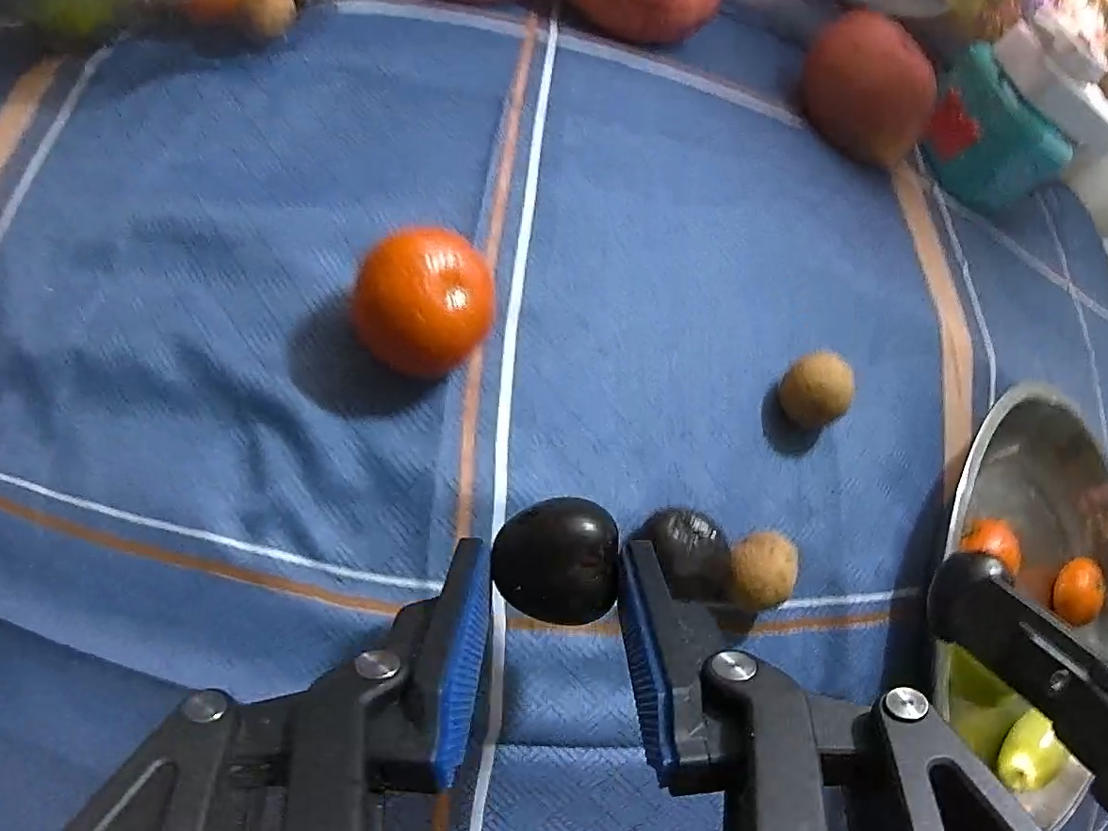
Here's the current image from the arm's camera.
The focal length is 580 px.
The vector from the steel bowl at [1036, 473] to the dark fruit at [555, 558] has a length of 28.0 cm.
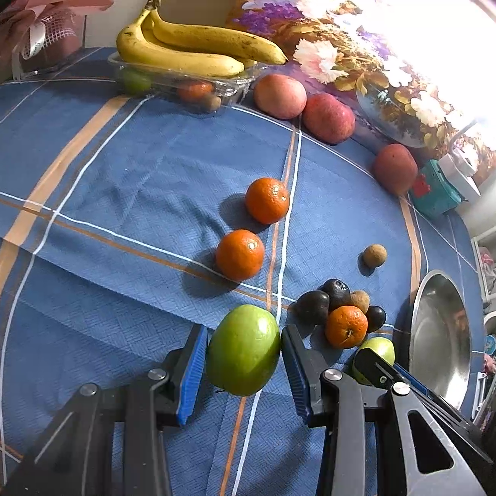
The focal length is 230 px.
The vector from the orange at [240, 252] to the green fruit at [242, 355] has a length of 7.3 cm.
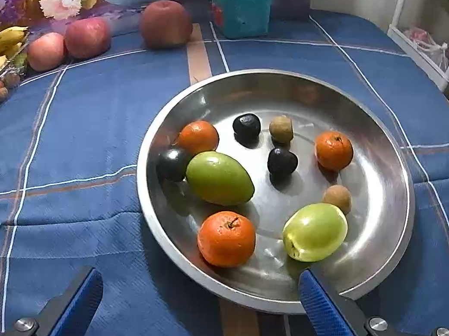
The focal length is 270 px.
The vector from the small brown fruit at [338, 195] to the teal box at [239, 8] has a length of 29.2 cm.
